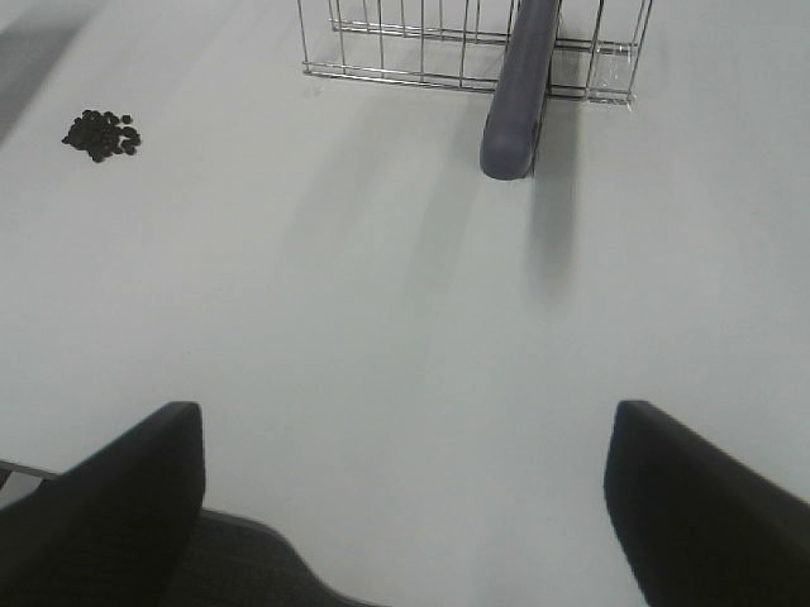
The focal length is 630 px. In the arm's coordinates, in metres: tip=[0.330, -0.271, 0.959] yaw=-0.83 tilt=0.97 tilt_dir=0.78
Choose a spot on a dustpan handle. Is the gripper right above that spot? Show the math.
Dustpan handle: at (513, 120)
Spot straight below the gripper: below the image
Error right in the image: about 0.054 m
Error up in the image: about 0.212 m
Image right, in the arm's axes = (cos(yaw), sin(yaw)) = (cos(-0.83), sin(-0.83)) = (0.675, -0.738)
Image up, in the arm's axes = (-sin(yaw), cos(yaw)) = (0.738, 0.675)
Move = error right * image right + error up * image up = 0.054 * (0.675, -0.738) + 0.212 * (0.738, 0.675) = (0.193, 0.103) m
Target = tip + move = (0.330, -0.271) + (0.193, 0.103) = (0.523, -0.168) m
Distance to move = sqrt(0.193^2 + 0.103^2) = 0.219 m
Lined up (within 0.02 m)? 0.219 >= 0.02, so no
